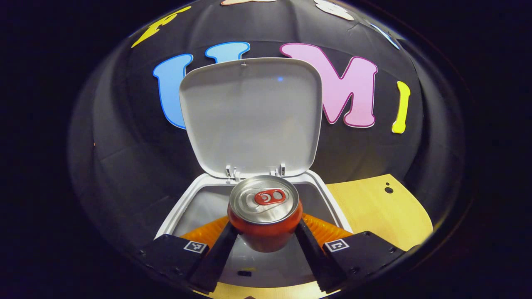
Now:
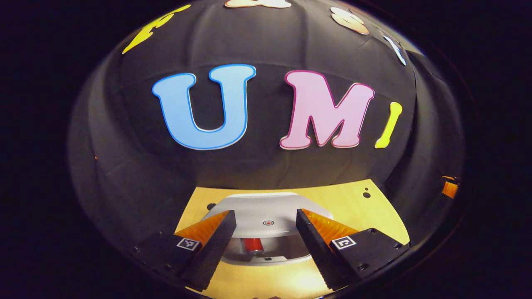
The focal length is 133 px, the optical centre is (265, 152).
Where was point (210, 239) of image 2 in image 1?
on the gripper
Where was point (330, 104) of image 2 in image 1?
[333, 75]
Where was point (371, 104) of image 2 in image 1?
[377, 79]
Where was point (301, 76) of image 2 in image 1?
[296, 47]
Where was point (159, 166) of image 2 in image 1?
[153, 156]
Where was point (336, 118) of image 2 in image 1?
[344, 90]
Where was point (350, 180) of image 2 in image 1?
[368, 176]
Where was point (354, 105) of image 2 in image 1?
[359, 78]
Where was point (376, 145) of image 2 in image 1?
[393, 129]
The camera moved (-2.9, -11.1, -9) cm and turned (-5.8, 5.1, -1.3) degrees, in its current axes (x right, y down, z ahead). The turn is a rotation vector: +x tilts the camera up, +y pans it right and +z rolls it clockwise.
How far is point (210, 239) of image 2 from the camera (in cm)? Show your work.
Same point in image 1: it moves with the camera, so can't triangulate
Depth by eye ≈ 7.7 cm
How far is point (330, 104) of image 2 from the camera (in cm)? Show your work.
Same point in image 1: (333, 75)
Lens distortion: too large to triangulate
Depth by eye ≈ 38.7 cm
